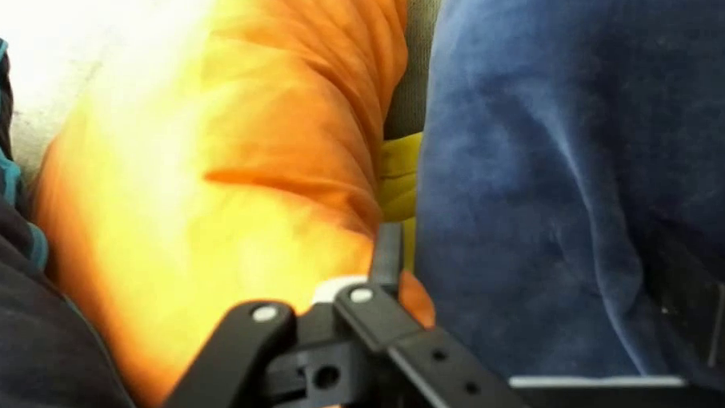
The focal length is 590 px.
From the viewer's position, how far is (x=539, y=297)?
15.6 cm

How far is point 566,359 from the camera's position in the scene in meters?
0.149

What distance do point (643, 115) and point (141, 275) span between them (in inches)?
6.61

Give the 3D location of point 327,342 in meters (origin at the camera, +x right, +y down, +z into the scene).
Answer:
(-0.006, 0.027, 0.116)

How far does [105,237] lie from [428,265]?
0.129m

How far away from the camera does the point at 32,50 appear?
65.6cm

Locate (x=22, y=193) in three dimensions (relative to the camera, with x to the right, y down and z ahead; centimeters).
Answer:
(-16.9, -0.6, 31.4)

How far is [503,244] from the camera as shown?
161mm

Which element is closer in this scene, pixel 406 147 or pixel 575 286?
pixel 575 286

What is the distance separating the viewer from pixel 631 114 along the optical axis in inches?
5.80

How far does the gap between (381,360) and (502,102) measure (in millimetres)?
91

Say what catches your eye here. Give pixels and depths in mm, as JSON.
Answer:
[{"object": "bolster", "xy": [658, 44], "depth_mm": 143}, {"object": "orange pillow", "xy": [290, 92], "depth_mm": 240}]

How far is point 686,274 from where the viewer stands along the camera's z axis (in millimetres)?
133

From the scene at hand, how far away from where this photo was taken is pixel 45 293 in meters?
0.222

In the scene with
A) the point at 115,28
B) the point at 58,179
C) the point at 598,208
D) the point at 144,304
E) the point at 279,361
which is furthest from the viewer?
the point at 115,28

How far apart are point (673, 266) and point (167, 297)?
0.153m

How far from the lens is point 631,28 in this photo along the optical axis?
5.72 inches

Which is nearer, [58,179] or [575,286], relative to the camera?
[575,286]
